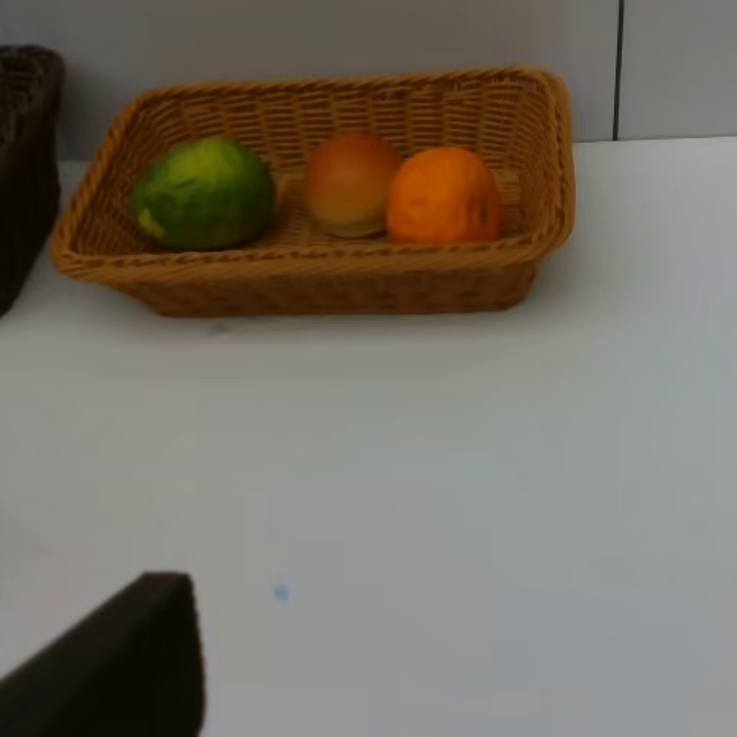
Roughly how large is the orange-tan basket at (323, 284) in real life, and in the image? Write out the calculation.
Real size: about 30.0 cm
Opposite edges: (66, 210), (575, 185)
Size in pixels = sqrt((575 - 66)^2 + (210 - 185)^2) = 510 px
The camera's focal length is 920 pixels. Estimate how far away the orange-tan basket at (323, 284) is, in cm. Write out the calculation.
Distance from the camera = focal length * real size / size in pixels = 920 * 30.0 / 510 = 54.1 cm
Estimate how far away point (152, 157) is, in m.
0.64
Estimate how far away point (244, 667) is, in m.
0.41
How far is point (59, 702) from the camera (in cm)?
8.7
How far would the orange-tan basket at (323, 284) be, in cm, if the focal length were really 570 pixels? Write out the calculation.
Distance from the camera = focal length * real size / size in pixels = 570 * 30.0 / 510 = 33.5 cm
